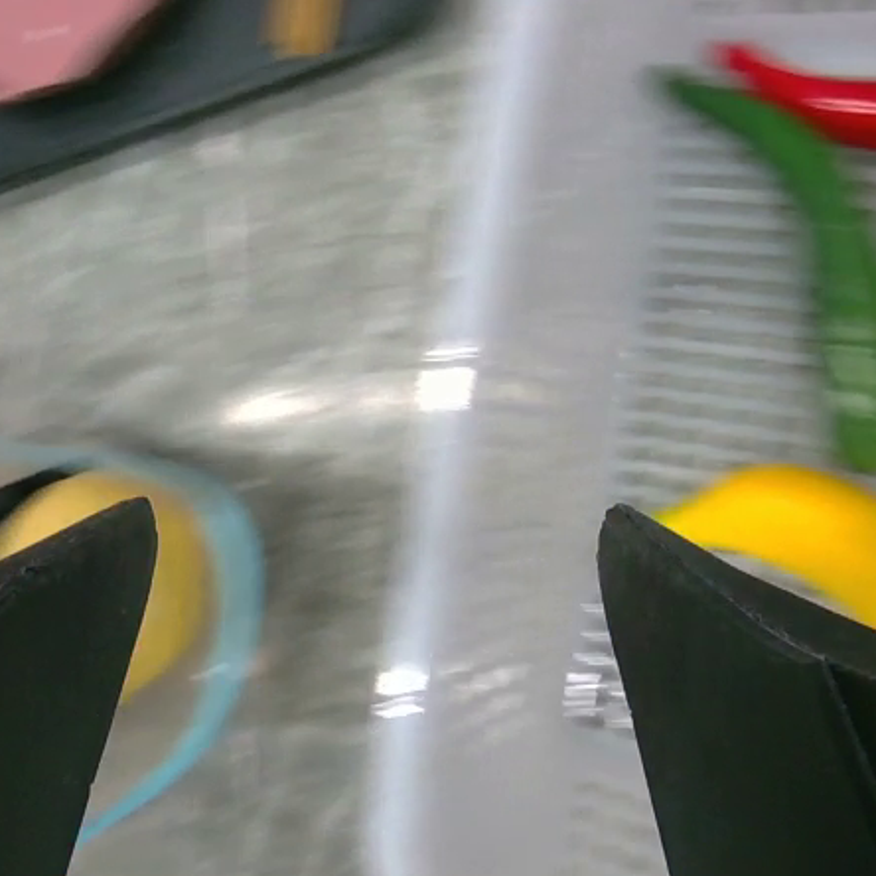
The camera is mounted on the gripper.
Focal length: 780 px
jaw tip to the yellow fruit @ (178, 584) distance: 15.4 cm
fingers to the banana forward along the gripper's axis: 5.4 cm
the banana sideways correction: 13.5 cm right
